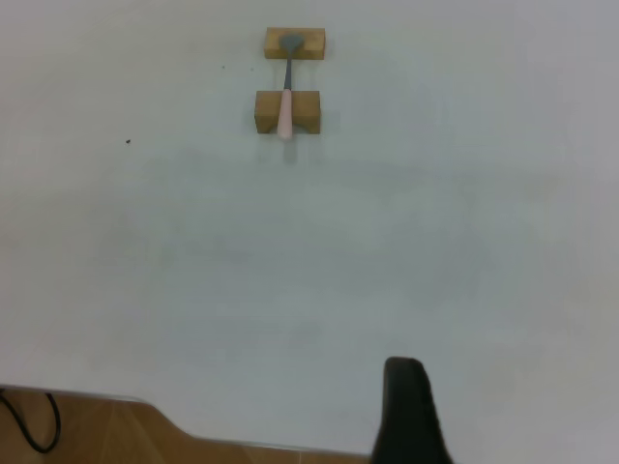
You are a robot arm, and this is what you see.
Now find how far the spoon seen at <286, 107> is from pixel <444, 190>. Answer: About 0.17 meters.
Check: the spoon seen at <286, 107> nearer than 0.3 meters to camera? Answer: no
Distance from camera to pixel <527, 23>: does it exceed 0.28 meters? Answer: yes
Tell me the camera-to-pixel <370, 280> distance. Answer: Looks like 0.51 meters.
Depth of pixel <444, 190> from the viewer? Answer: The depth is 0.55 meters.
